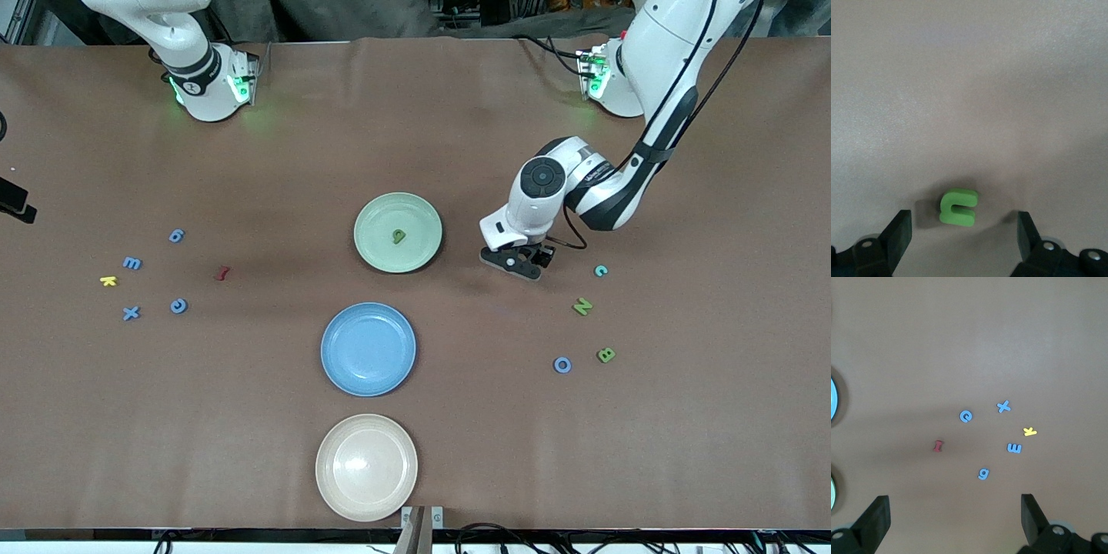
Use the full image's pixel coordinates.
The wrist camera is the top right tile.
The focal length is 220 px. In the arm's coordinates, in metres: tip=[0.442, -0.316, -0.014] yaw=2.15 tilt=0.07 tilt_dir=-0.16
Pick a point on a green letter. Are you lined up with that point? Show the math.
Green letter: pixel (958, 208)
Where the gripper would land: (964, 225)
Error right in the image ≈ -0.003 m
Error up in the image ≈ 0.017 m
Image right, in the arm's axes = (cos(yaw), sin(yaw)) = (cos(2.15), sin(2.15)) = (-0.547, 0.837)
Image up, in the arm's axes = (-sin(yaw), cos(yaw)) = (-0.837, -0.547)
Move = error right × image right + error up × image up = -0.003 × (-0.547, 0.837) + 0.017 × (-0.837, -0.547) = (-0.013, -0.012) m
New position = tip + move = (0.442, -0.316) + (-0.013, -0.012) = (0.429, -0.328) m
Length of the move = √((-0.013)² + (-0.012)²) = 0.018 m
Lined up (within 0.02 m)? 0.018 < 0.02, so yes
